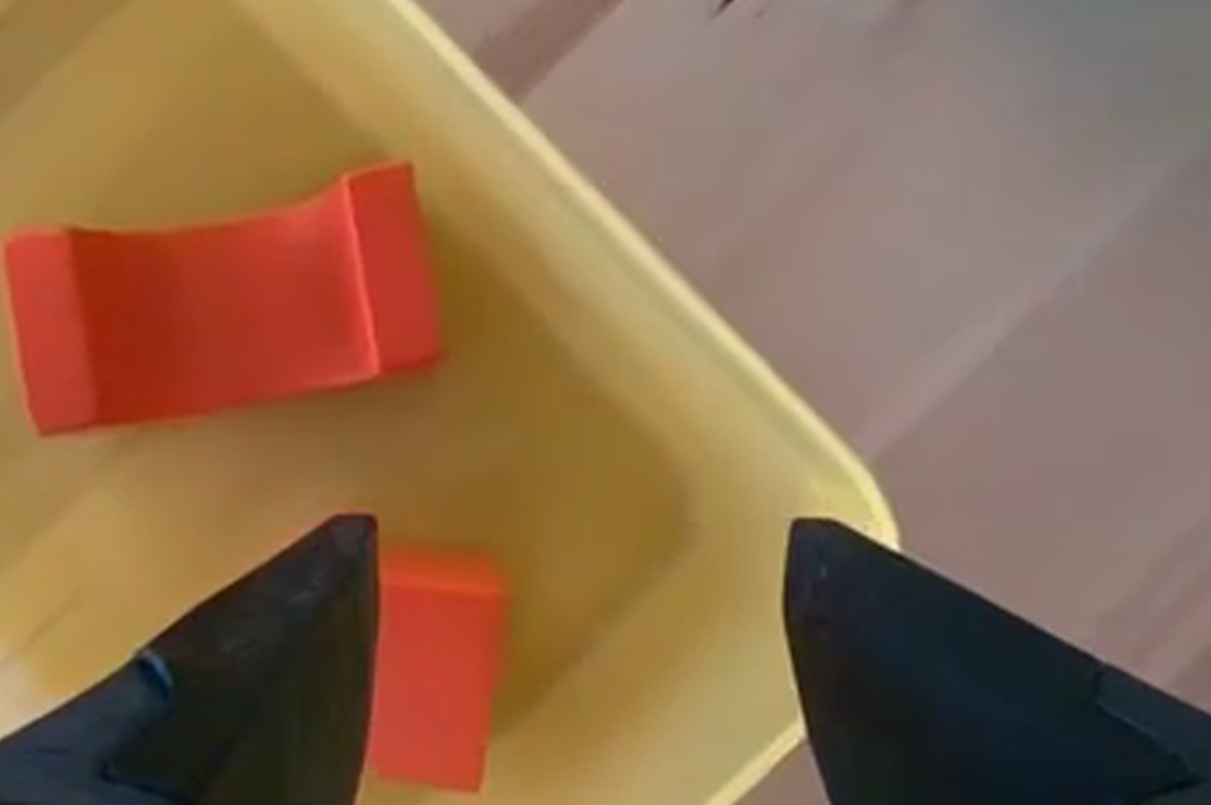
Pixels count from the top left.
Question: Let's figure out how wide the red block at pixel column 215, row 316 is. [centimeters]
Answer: 2.7 centimeters

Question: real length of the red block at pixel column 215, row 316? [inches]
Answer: 2.4 inches

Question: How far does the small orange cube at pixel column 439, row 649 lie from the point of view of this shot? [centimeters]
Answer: 16.2 centimeters

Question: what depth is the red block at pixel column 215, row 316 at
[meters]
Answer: 0.169 meters

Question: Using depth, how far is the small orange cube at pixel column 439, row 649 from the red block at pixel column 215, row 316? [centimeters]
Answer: 5.9 centimeters

